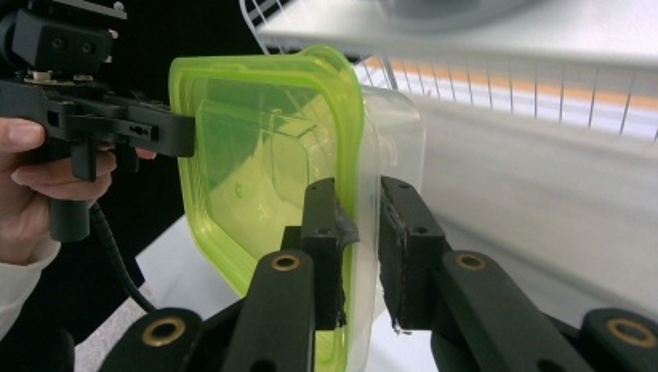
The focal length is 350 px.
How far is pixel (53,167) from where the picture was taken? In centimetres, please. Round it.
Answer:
about 23 cm
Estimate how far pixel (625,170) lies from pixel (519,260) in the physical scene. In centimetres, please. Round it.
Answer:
about 12 cm
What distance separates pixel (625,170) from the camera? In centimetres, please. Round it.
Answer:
about 30 cm
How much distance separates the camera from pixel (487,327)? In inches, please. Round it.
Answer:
about 2 in
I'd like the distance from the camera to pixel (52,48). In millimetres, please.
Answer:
about 223 mm
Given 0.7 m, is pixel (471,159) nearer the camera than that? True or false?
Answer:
true
